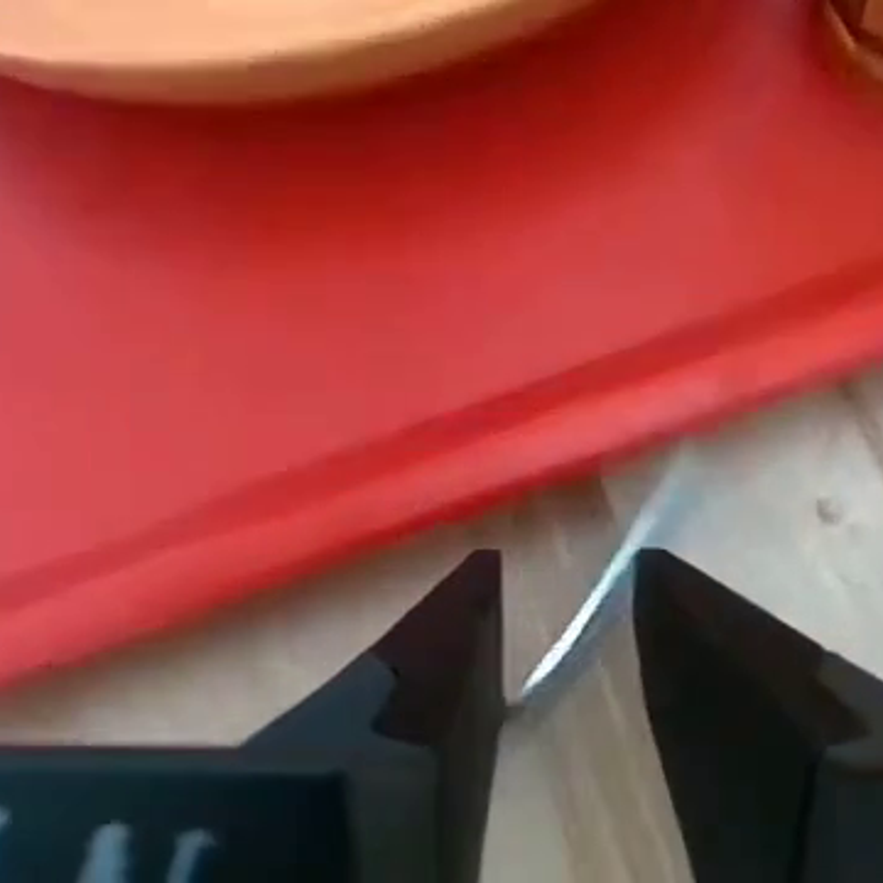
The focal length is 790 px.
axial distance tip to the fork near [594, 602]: 0.9 centimeters
